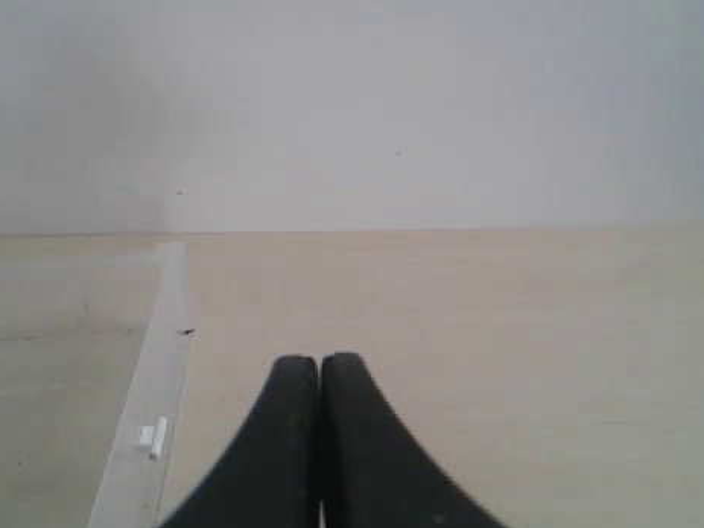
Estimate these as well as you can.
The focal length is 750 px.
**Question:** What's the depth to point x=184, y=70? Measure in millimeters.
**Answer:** 616 millimeters

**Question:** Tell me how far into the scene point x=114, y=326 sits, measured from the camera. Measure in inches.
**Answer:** 21.4 inches

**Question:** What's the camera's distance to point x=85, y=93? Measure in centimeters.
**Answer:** 62.2 centimeters

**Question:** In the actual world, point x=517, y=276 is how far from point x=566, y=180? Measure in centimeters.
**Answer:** 11.8 centimeters

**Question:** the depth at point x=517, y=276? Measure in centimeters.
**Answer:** 64.0 centimeters

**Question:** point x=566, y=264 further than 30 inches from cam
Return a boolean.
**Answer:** false

